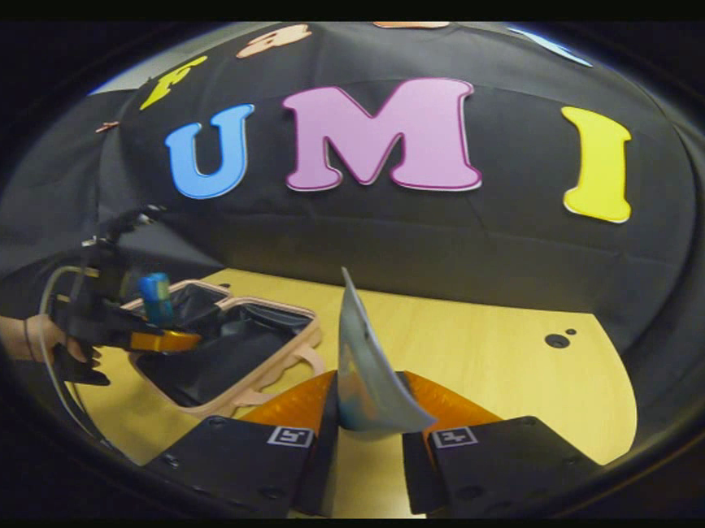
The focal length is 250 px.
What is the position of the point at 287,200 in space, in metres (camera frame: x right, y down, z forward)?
(-0.142, -0.160, 0.508)

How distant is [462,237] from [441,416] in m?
0.409

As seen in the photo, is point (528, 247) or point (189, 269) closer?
point (528, 247)

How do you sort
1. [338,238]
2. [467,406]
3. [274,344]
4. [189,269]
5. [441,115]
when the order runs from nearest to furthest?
[467,406] → [441,115] → [274,344] → [338,238] → [189,269]

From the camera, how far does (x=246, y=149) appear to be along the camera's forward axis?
17.86 inches

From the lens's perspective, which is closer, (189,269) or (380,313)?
(380,313)

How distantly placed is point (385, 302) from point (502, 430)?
49.0 centimetres

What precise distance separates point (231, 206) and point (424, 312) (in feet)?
1.838

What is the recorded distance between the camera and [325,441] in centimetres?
6.3

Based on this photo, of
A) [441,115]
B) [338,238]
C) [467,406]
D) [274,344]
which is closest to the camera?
[467,406]

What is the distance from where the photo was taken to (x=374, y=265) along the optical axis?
1.784 feet

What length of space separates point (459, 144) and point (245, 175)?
45.3 centimetres

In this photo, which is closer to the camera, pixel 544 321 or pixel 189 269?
pixel 544 321

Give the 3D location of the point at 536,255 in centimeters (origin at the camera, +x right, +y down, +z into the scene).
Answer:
(35.8, -3.2, 38.0)

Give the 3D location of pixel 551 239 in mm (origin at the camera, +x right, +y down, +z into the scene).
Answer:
(376, -69, 346)

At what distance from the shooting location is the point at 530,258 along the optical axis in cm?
38.9

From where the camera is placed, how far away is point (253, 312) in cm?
46.9

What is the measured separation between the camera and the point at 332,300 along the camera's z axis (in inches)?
22.81

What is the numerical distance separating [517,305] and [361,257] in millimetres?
384

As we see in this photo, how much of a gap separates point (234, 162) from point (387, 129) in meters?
0.362

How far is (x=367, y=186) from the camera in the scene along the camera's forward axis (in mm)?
432

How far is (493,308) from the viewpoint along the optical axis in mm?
482

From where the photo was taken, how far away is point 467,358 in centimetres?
34.8
